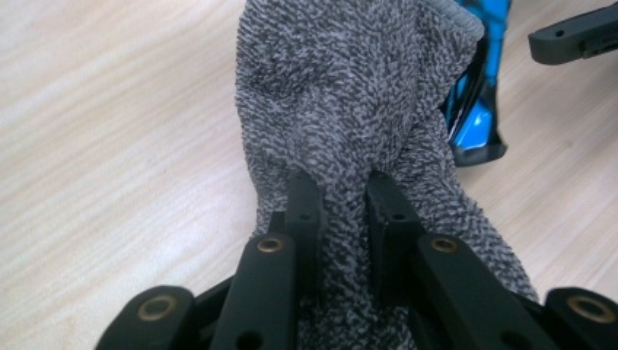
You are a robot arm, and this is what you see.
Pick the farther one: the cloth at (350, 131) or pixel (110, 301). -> Pixel (110, 301)
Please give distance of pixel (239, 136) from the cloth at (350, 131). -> 121 mm
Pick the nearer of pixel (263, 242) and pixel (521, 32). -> Pixel (263, 242)
